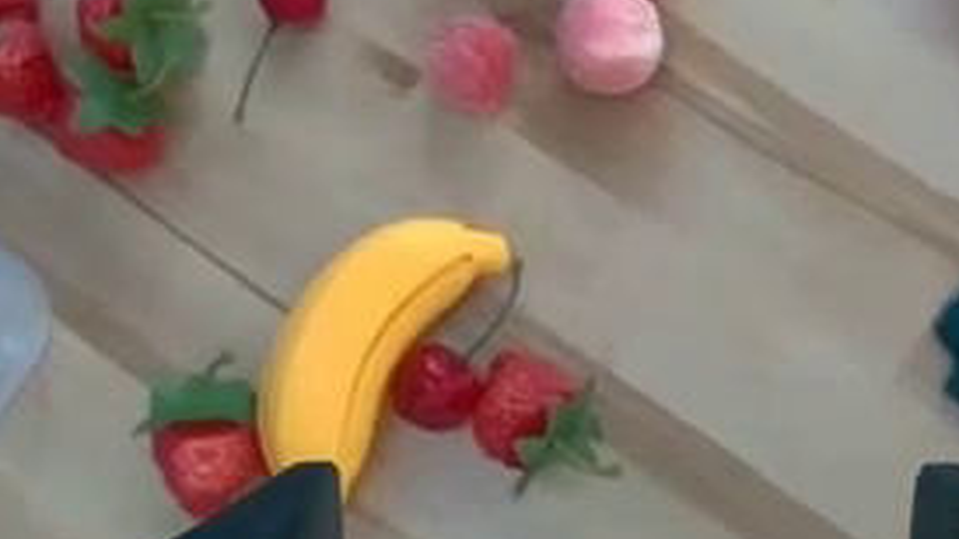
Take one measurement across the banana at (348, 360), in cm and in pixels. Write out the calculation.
Actual size ≈ 8.6 cm
Edge pixels: (272, 465), (449, 222)
Apparent size = √((449 − 272)² + (465 − 222)²) = 301 px
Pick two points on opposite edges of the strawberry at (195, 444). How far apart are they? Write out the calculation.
Actual size ≈ 3.1 cm
Edge pixels: (155, 465), (255, 415)
Apparent size = √((255 − 155)² + (465 − 415)²) = 112 px
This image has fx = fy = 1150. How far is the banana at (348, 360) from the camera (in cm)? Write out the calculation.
Distance = focal length × actual size ÷ apparent size = 1150 × 8.6 ÷ 301 = 32.9 cm
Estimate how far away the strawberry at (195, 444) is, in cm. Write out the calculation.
Distance = focal length × actual size ÷ apparent size = 1150 × 3.1 ÷ 112 = 31.8 cm
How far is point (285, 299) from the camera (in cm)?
35.7
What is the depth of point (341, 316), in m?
0.32
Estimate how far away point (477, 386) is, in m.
0.33
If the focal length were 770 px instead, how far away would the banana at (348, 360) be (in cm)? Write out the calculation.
Distance = focal length × actual size ÷ apparent size = 770 × 8.6 ÷ 301 = 22.0 cm
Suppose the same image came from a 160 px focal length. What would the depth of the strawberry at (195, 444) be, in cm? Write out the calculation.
Distance = focal length × actual size ÷ apparent size = 160 × 3.1 ÷ 112 = 4.4 cm
